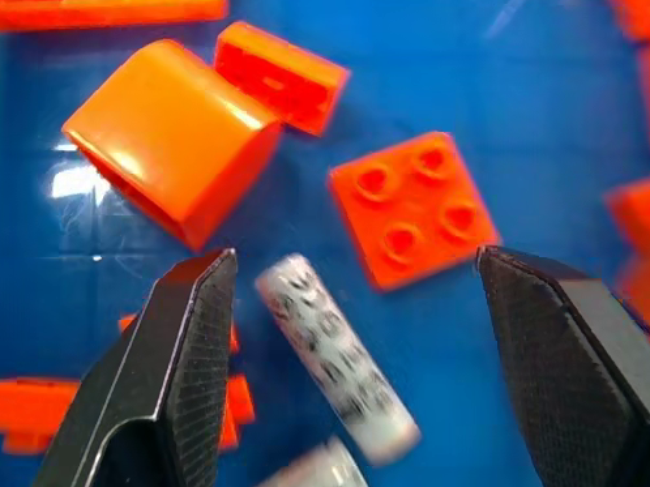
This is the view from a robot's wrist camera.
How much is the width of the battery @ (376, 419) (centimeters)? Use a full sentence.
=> The physical width of the battery @ (376, 419) comes out to 1.3 cm.
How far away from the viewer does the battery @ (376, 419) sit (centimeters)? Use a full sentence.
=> Along the camera's viewing axis, the battery @ (376, 419) is 11.4 cm out.
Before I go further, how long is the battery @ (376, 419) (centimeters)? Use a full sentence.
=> The overall length of the battery @ (376, 419) works out to 5.2 cm.
